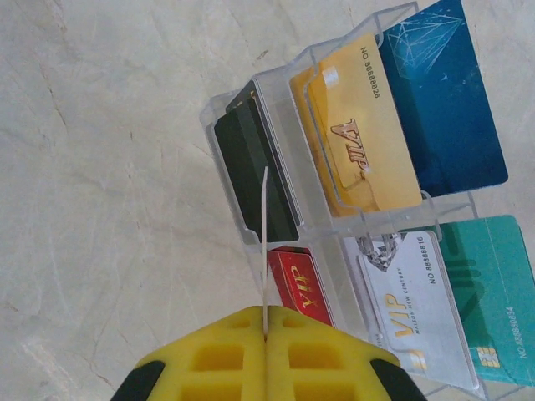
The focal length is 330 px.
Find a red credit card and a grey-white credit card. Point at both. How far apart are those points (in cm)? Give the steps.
Red credit card: pixel (292, 267), depth ≈ 20.5 cm
Grey-white credit card: pixel (411, 312), depth ≈ 17.7 cm
Offset across the image ≈ 6.5 cm
Depth offset = 20.5 - 17.7 = 2.8 cm
Total distance = √(offset across the image² + depth offset²) = √(6.5² + 2.8²) = 7.1 cm
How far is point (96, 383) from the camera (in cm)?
21.1
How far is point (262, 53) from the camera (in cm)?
23.6
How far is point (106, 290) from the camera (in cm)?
21.2
